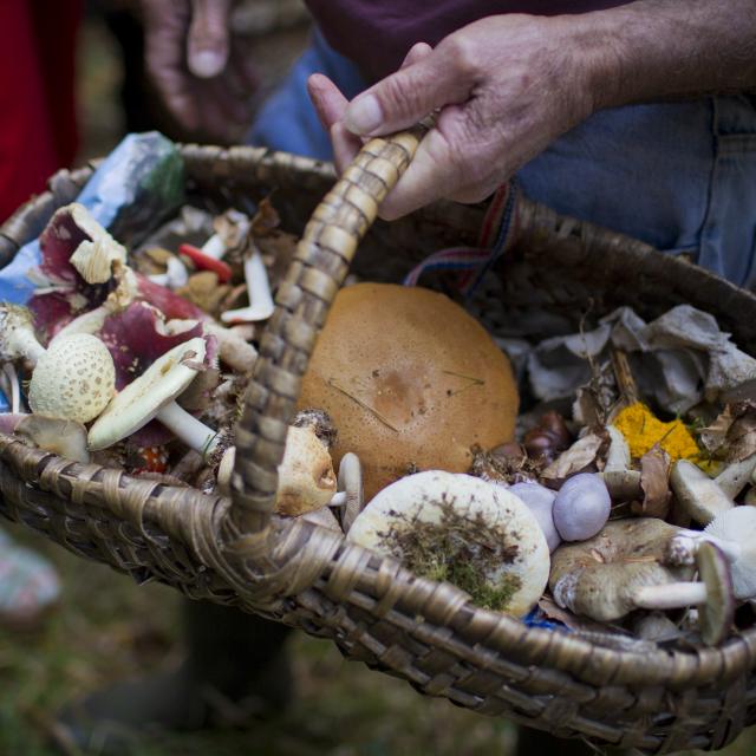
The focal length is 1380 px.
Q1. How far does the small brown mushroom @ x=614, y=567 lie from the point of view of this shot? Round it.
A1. 0.66m

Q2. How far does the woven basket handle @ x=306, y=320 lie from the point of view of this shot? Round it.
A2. 0.59m

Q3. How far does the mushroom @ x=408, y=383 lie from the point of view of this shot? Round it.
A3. 0.76m

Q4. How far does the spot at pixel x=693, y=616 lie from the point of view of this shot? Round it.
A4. 0.65m

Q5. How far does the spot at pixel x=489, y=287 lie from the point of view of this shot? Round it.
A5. 0.87m

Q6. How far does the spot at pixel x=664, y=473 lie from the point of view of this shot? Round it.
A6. 0.71m

